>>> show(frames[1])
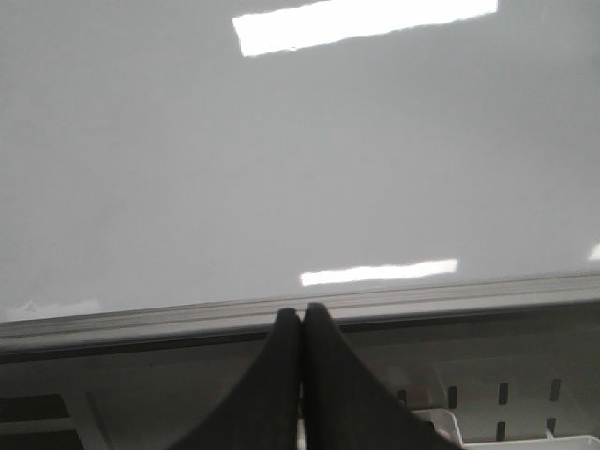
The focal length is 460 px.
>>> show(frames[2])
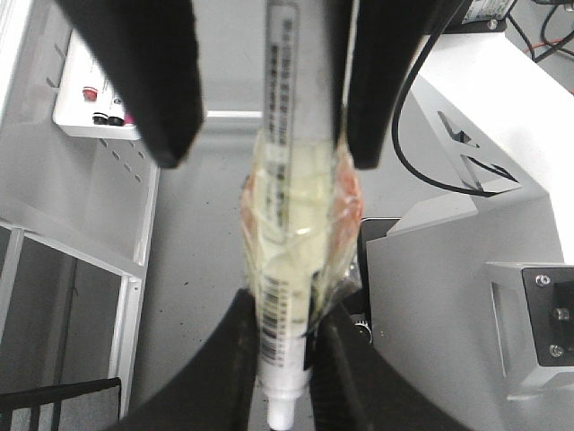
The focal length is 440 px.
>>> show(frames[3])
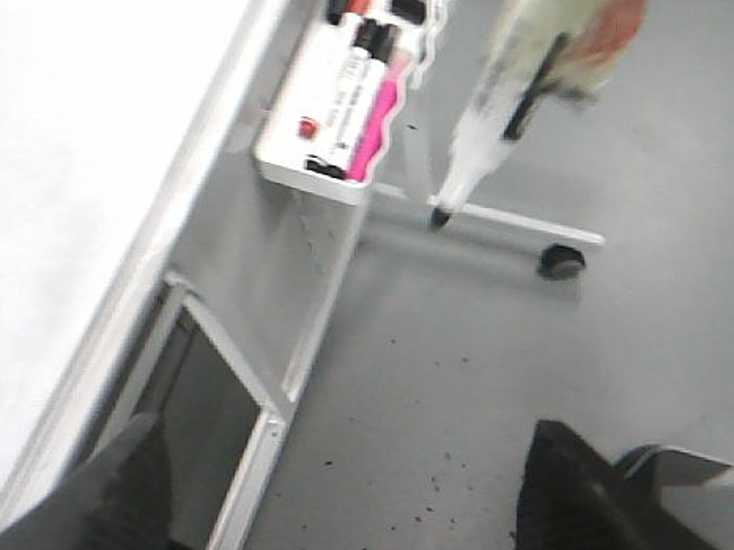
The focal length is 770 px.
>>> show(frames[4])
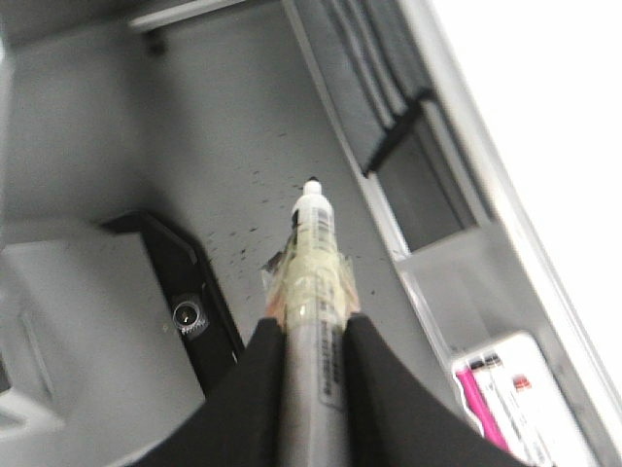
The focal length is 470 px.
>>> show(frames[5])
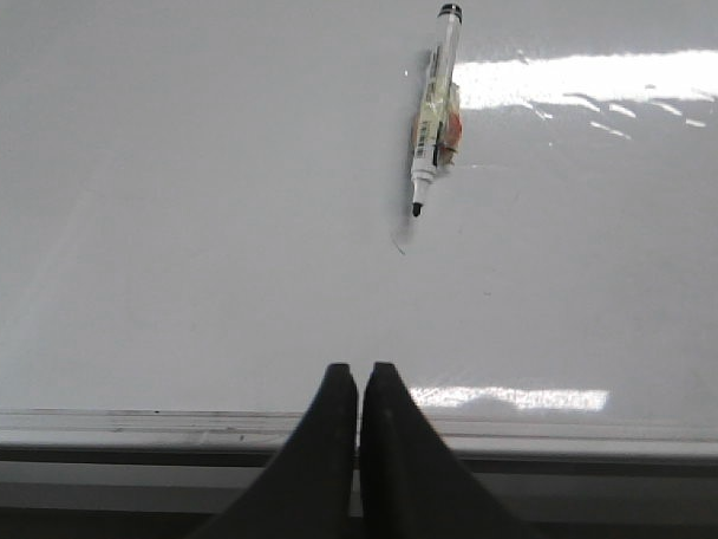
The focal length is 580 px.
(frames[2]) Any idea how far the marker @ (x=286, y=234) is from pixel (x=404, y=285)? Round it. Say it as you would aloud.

Sixty-nine centimetres

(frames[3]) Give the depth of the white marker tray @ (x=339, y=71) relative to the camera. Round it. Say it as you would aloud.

Fifty-seven centimetres

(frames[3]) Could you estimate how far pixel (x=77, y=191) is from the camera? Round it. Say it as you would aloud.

Thirty-three centimetres

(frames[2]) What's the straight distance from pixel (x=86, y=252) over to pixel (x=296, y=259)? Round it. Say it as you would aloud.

Forty-six centimetres

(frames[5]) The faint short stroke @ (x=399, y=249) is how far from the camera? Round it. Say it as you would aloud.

Thirty-four centimetres

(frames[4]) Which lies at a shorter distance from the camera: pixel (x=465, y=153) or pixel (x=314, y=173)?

Pixel (x=465, y=153)

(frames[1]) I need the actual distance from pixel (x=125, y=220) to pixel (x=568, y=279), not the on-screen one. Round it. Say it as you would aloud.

Twenty-nine centimetres

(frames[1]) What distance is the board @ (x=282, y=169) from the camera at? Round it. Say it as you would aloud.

Thirty-one centimetres

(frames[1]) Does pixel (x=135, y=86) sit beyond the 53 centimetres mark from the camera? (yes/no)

No

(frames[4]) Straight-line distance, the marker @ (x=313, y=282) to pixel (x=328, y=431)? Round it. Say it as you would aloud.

Four centimetres

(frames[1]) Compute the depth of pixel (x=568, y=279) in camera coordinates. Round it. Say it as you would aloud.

Twenty-nine centimetres

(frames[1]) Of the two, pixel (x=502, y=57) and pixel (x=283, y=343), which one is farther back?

Pixel (x=502, y=57)

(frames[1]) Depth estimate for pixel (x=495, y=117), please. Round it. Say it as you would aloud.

Thirty centimetres

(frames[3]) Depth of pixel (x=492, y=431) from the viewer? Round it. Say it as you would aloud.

One hundred eleven centimetres

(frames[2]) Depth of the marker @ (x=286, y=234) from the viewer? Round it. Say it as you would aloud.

Nine centimetres

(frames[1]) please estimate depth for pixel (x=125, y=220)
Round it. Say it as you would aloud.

Thirty-two centimetres

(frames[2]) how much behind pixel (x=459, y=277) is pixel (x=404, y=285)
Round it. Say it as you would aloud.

Fifteen centimetres

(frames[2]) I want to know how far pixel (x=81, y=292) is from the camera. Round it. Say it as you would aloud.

One hundred four centimetres

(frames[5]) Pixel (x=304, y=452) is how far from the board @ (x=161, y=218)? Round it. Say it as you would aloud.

Thirty centimetres

